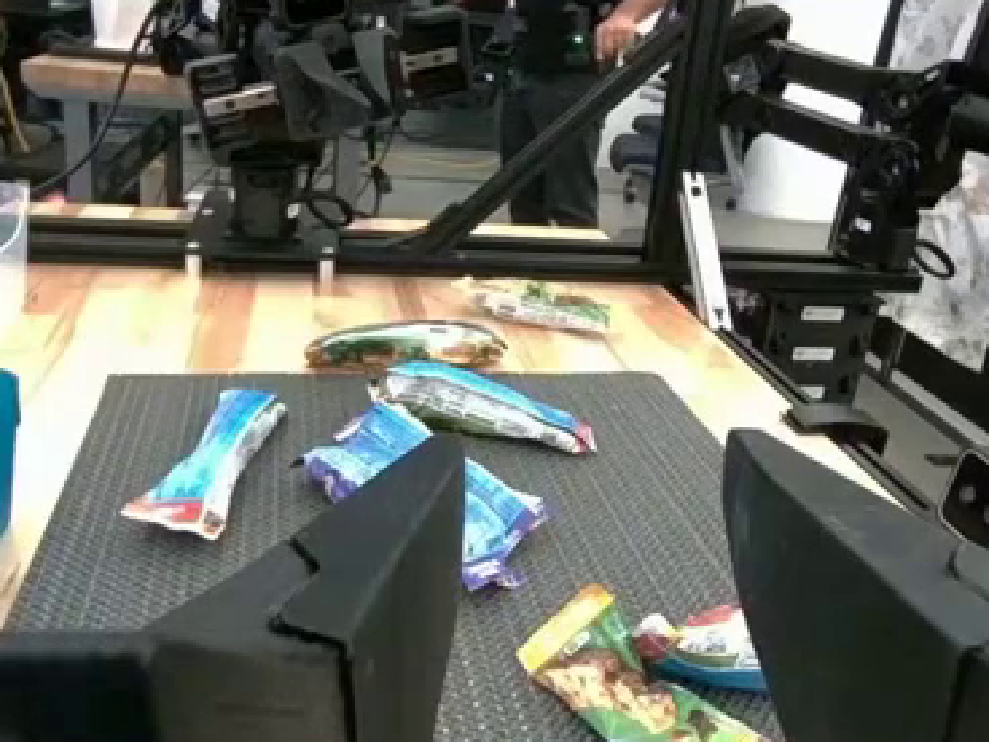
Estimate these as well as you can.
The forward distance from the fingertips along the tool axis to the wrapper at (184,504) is 24 centimeters.
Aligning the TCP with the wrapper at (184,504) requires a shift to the left.
